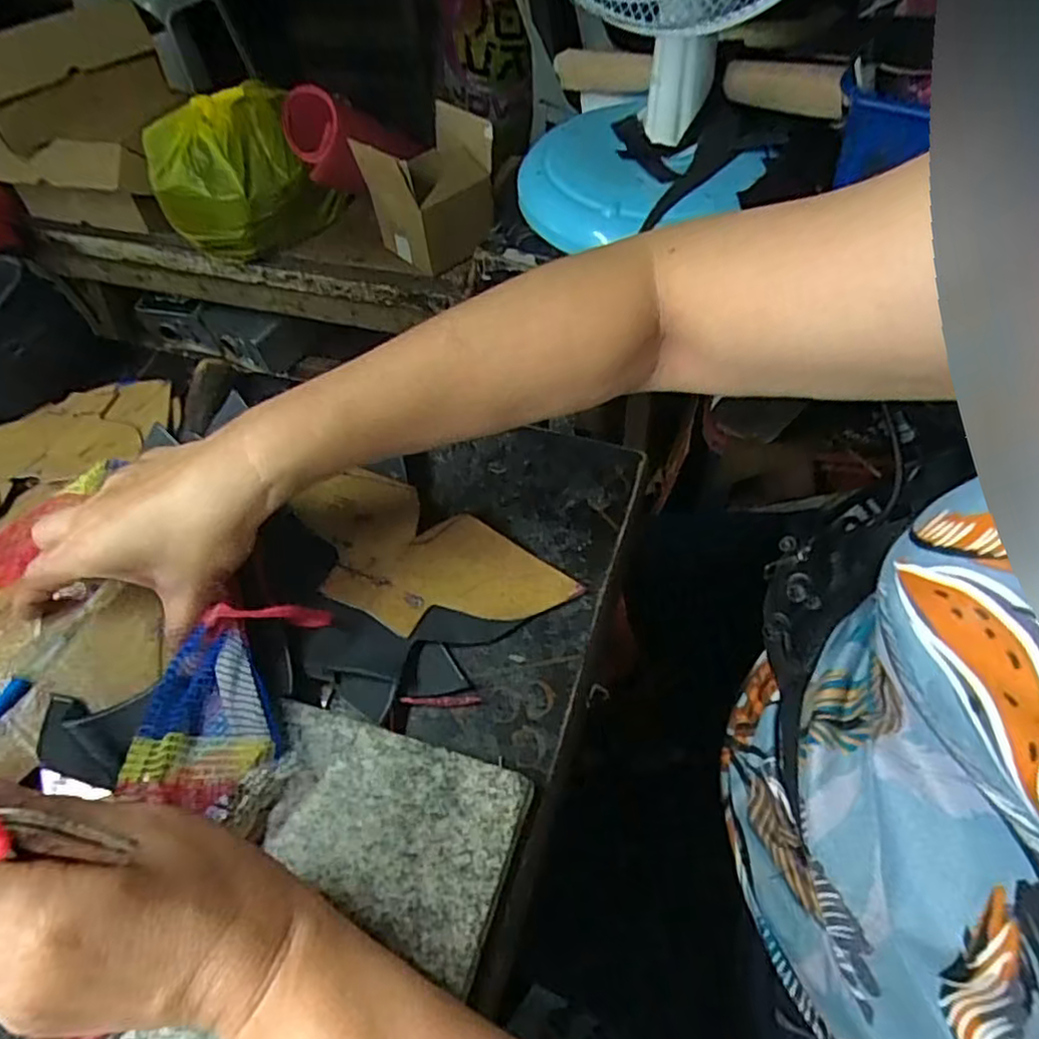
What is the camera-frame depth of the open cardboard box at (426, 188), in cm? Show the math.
Opposite edges: (438, 101), (438, 276)
Real size across the line of sight: about 25.5 cm
Size in pixels = 276 - 101 = 175 px
Focal length: about 670 px
Distance from the camera = focal length * real size / size in pixels = 670 * 25.5 / 175 = 97.6 cm
